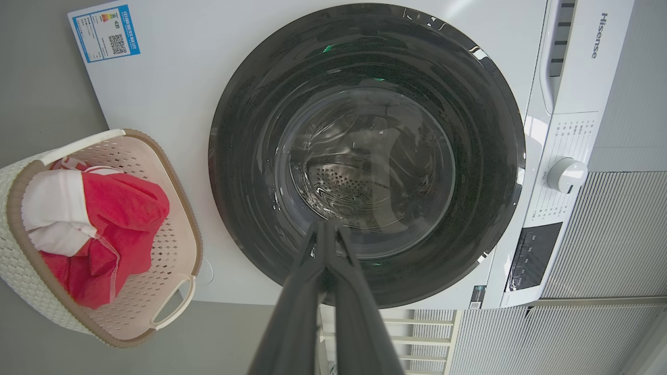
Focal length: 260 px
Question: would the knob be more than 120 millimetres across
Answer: no

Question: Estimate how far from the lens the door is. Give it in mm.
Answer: 412 millimetres

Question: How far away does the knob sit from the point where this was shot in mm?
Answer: 361 millimetres

